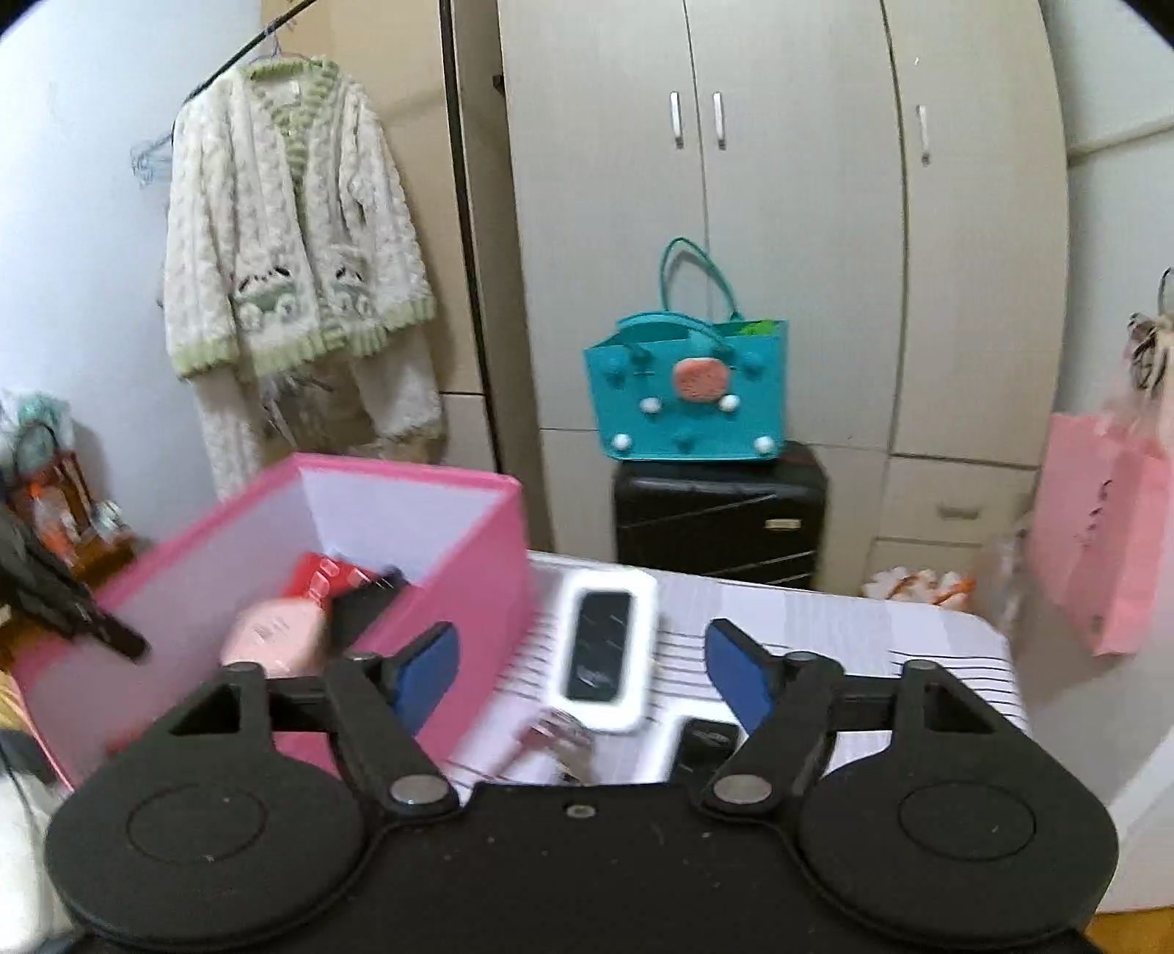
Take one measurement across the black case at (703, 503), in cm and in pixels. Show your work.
True size: about 34.3 cm
Endpoints: (614, 492), (823, 518)
Size in pixels = sqrt((823 - 614)^2 + (518 - 492)^2) = 211 px
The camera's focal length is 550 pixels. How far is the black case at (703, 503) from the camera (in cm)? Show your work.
Distance from the camera = focal length * true size / size in pixels = 550 * 34.3 / 211 = 89.4 cm
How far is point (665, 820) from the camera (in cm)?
5.3
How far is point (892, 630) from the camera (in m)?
0.340
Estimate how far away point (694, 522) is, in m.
0.865
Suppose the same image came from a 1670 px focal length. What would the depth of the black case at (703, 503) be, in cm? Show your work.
Distance from the camera = focal length * true size / size in pixels = 1670 * 34.3 / 211 = 271.5 cm
